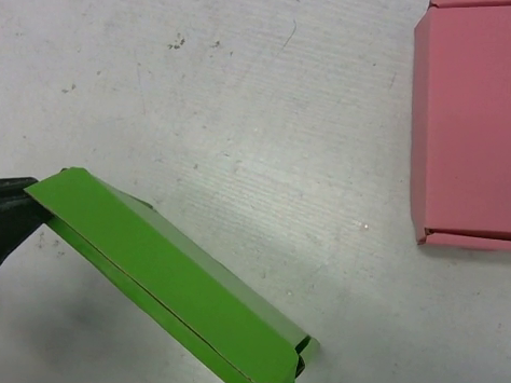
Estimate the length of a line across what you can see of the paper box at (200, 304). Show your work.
True size ~ 12.7 cm
Opposite edges: (47, 179), (294, 381)
Apparent size = sqrt((294 - 47)**2 + (381 - 179)**2) = 319 px
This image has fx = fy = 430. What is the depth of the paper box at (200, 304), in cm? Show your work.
Depth = focal length * true size / apparent size = 430 * 12.7 / 319 = 17.1 cm
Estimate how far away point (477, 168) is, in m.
0.199
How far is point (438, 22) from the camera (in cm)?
20.9
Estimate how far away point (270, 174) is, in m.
0.240
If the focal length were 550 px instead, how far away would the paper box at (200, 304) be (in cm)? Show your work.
Depth = focal length * true size / apparent size = 550 * 12.7 / 319 = 21.9 cm
